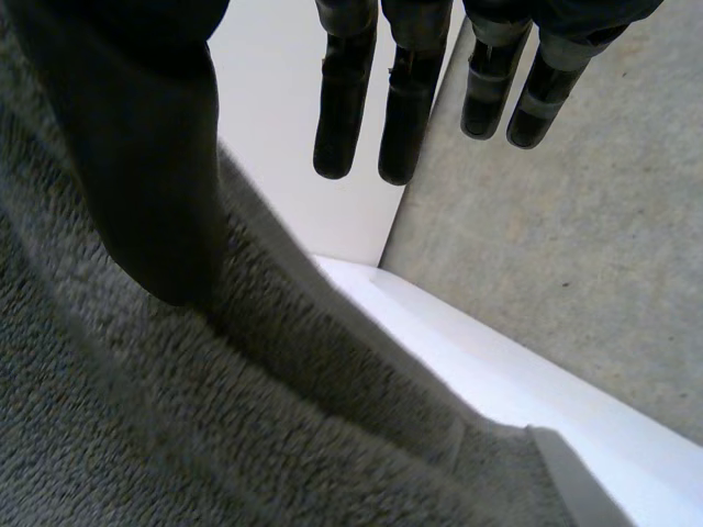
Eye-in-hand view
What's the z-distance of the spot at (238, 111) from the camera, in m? 0.601 m
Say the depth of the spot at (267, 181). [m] 0.663 m
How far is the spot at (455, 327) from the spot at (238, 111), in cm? 42.0 cm
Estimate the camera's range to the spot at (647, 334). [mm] 478 mm
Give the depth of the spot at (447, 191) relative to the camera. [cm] 75.6 cm
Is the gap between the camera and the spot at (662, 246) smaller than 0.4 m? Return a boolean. false
